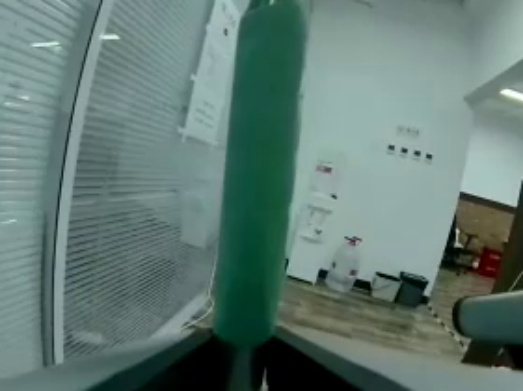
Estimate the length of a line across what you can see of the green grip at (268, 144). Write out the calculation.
Physical span: about 2.0 cm
Endpoints: (227, 141), (297, 147)
Apparent span = sqrt((297 - 227)^2 + (147 - 141)^2) = 70 px
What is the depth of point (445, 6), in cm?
229.8
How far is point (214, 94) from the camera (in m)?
1.258
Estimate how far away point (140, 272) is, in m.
1.054
